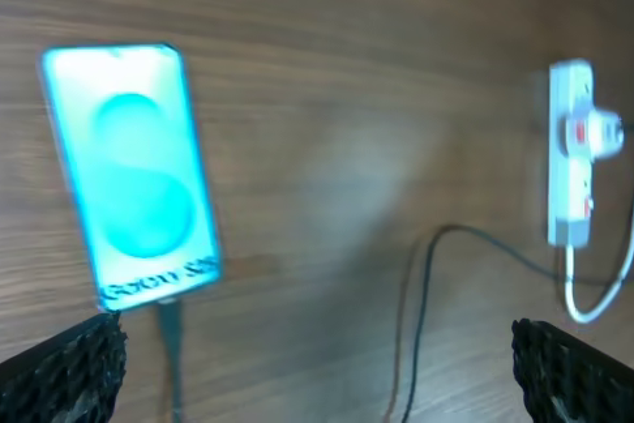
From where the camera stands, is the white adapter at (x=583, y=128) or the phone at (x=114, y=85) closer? The phone
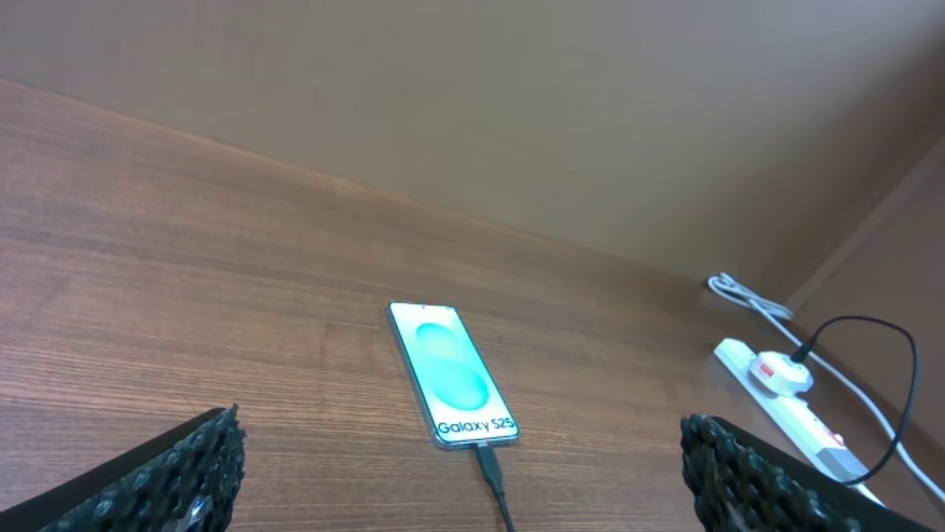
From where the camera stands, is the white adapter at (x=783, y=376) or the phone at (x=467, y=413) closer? The phone
